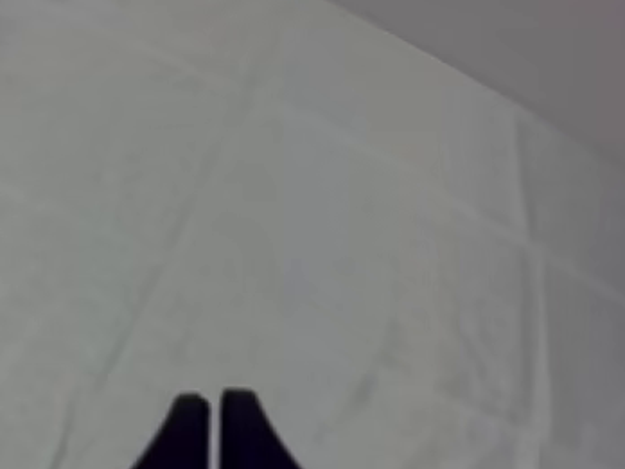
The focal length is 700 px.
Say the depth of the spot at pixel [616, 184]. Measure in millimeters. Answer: The camera is 593 millimeters from the spot at pixel [616, 184].
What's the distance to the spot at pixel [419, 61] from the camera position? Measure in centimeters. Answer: Around 59.5 centimeters.
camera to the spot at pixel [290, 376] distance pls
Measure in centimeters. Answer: It's about 32.4 centimeters away.
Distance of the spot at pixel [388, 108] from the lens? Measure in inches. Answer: 20.7 inches.
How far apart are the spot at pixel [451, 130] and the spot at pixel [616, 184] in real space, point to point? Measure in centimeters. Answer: Somewhere around 17.9 centimeters.
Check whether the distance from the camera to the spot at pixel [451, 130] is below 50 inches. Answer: yep
